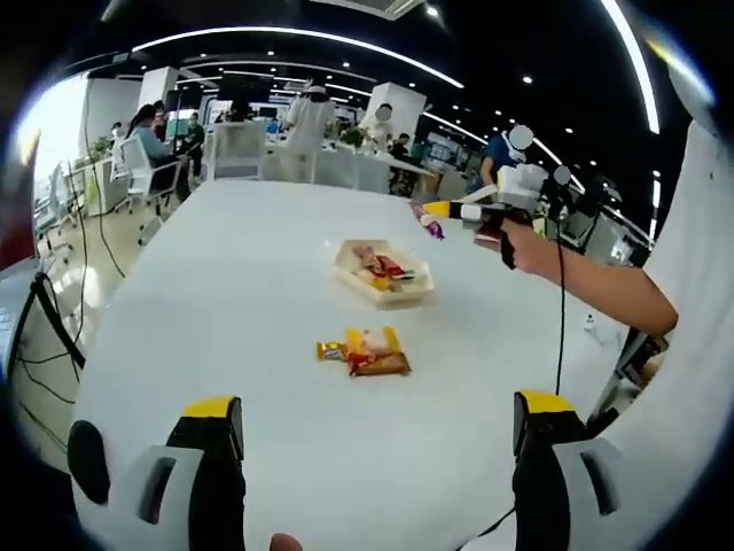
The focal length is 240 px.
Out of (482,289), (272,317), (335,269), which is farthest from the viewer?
(482,289)

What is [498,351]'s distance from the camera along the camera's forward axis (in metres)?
0.403

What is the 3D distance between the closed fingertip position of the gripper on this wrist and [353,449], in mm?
150

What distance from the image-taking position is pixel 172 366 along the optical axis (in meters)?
0.208

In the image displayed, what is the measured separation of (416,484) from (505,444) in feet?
0.472

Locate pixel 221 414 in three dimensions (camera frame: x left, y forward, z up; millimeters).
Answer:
(62, 75, -53)

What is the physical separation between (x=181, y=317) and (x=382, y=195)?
104.7 centimetres

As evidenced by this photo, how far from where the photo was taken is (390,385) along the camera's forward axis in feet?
0.967

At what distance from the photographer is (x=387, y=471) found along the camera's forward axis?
19.7 cm

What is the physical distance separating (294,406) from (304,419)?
0.019m

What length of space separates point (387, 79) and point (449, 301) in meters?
5.522

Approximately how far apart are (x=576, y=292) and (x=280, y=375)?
427 millimetres

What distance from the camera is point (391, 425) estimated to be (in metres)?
0.246

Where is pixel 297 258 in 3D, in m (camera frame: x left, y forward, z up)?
(0.154, 0.479, 0.051)

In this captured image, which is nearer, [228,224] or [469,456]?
[469,456]

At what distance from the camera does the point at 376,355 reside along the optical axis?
0.319 meters

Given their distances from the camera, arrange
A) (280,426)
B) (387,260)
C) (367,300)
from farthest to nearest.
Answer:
1. (387,260)
2. (367,300)
3. (280,426)

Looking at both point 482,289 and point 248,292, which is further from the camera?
point 482,289

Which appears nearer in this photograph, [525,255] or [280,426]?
[280,426]

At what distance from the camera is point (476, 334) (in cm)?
43.2

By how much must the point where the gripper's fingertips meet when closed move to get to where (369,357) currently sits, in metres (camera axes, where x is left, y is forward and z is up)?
(0.002, 0.186, -0.046)

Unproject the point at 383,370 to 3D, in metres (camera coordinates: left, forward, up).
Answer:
(-0.013, 0.305, -0.112)

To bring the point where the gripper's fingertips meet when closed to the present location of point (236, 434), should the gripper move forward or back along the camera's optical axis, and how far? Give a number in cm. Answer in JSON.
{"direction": "back", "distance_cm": 4.8}

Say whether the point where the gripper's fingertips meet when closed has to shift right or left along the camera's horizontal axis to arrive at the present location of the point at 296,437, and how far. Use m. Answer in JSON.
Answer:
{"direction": "left", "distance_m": 0.076}

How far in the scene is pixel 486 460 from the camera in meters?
0.220

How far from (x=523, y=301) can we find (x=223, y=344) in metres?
0.730

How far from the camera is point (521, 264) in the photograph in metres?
0.321
